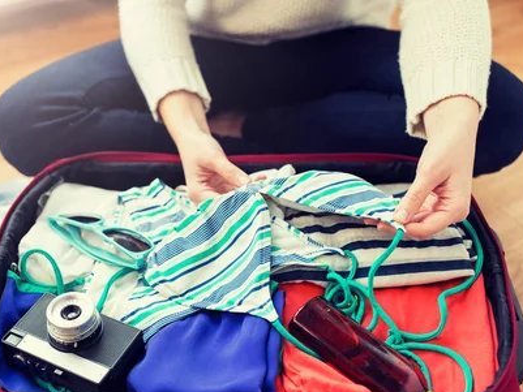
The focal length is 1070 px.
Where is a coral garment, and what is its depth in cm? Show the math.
Pixel: (411, 319)
Endpoints: (283, 364), (494, 330)
Size in pixels = sqrt((494 - 283)^2 + (364 - 330)^2) = 214 px
Physical size ≈ 18.1 cm
Distance = focal length * physical size / size in pixels = 1070 * 18.1 / 214 = 90.5 cm
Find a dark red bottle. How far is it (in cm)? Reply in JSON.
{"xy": [360, 354], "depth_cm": 87.4}
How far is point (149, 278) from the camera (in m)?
0.949
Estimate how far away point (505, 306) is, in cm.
90.6
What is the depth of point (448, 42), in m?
0.995
